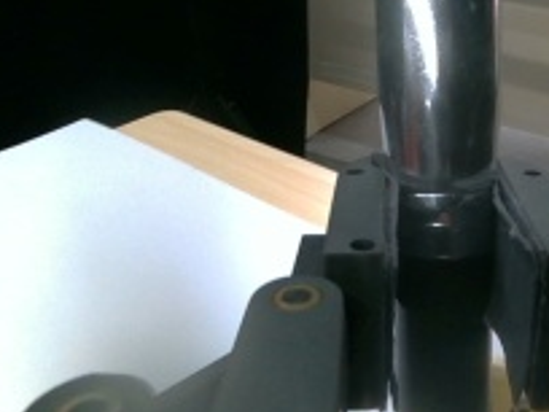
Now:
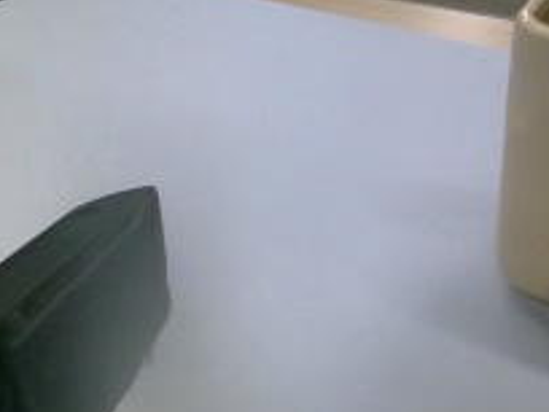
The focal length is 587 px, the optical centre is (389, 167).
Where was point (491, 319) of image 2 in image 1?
out of view
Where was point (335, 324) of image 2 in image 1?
out of view
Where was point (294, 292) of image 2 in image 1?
out of view
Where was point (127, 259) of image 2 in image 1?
on the gripper
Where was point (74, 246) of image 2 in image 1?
on the gripper
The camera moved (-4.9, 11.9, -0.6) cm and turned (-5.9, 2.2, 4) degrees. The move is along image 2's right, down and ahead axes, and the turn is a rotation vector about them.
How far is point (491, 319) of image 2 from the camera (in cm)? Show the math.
In image 1: out of view, so can't triangulate
Estimated depth: about 21.8 cm
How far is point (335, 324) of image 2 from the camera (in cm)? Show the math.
In image 1: out of view, so can't triangulate
Estimated depth: about 22.0 cm
